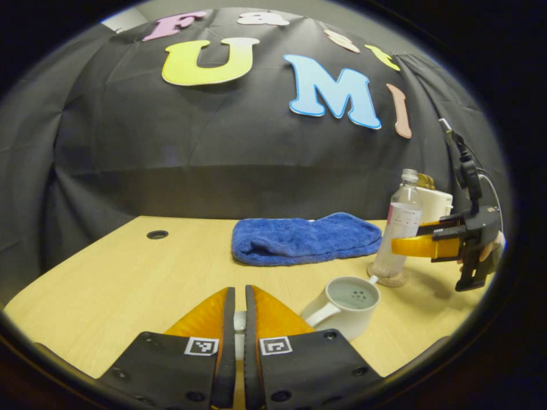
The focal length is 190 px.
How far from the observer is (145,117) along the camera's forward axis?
404 millimetres

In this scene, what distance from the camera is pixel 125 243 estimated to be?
1.035 feet

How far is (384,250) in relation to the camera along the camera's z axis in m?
0.265

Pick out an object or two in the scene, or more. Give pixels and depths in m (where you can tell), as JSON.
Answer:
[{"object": "lid", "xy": [239, 322], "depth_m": 0.085}, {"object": "teapot", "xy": [349, 304]}]

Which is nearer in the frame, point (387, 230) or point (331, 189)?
point (387, 230)

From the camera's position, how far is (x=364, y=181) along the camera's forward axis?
0.609 meters

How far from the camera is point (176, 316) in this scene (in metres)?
0.159

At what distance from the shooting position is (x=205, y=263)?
0.299 metres

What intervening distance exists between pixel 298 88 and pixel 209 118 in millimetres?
314

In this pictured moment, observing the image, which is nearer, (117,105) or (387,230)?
(387,230)

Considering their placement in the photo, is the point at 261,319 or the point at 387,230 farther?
the point at 387,230

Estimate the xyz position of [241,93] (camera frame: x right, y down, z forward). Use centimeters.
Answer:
(-7.9, -38.9, 45.6)

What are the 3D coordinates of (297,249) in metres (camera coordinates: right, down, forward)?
(0.049, 0.096, 0.344)

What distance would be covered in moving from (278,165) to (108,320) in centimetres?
56.5

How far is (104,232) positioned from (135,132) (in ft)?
1.457

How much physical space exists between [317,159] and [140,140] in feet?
1.859

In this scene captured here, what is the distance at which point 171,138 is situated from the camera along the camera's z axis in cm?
44.9

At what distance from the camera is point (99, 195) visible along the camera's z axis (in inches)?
16.87
